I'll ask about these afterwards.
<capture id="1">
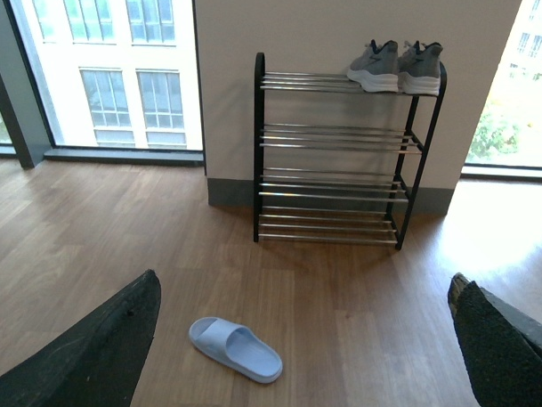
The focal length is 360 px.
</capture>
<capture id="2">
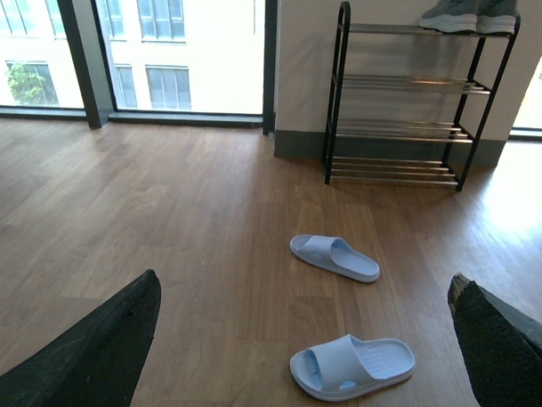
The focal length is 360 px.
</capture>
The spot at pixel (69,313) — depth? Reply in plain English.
Looks like 74 centimeters.

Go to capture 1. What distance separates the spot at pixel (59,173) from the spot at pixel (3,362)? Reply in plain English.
They're about 94 centimeters apart.

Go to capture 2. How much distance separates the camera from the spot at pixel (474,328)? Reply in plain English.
Close to 9 centimeters.

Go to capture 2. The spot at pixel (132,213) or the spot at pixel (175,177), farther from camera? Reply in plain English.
It would be the spot at pixel (175,177).

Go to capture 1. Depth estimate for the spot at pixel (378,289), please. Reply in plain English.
It's roughly 93 centimeters from the lens.

